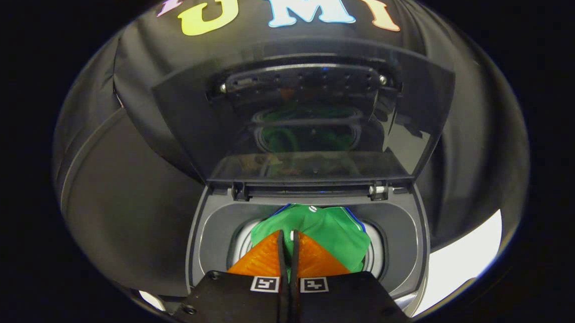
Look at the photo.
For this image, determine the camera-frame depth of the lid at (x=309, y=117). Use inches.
~6.4 inches
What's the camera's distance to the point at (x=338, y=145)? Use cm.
~18.6 centimetres
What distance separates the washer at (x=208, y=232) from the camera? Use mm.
~239 millimetres
